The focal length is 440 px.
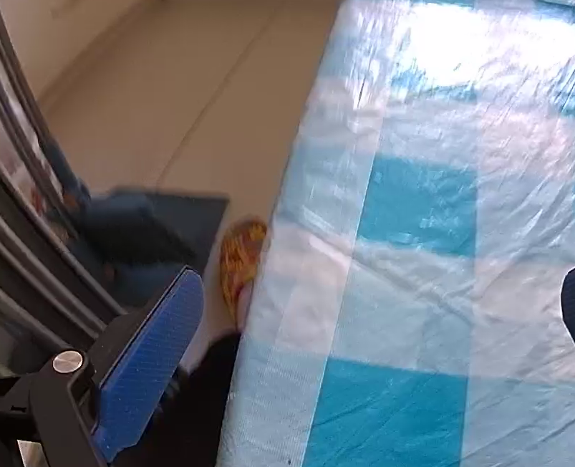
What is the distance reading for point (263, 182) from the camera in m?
0.826

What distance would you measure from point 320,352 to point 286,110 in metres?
0.816

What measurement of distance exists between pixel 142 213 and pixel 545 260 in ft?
1.396

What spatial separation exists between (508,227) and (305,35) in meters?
1.032

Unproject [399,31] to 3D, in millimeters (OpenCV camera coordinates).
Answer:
(79, -147, 291)

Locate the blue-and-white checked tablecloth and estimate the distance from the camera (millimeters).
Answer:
(497,224), 194 millimeters

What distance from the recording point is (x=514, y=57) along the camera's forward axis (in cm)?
26.3

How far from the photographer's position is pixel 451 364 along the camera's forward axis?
0.161 metres

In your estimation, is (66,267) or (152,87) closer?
(66,267)

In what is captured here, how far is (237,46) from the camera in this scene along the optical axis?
3.573 ft

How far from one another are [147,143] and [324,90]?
74.6 centimetres

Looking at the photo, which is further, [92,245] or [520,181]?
[92,245]

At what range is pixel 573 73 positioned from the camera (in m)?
0.249

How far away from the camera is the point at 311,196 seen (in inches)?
8.55

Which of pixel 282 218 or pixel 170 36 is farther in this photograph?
pixel 170 36

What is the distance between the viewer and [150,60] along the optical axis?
1.106 meters

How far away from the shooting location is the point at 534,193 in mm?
201

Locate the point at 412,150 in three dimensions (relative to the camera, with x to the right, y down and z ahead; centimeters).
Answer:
(6.7, -4.4, 22.7)
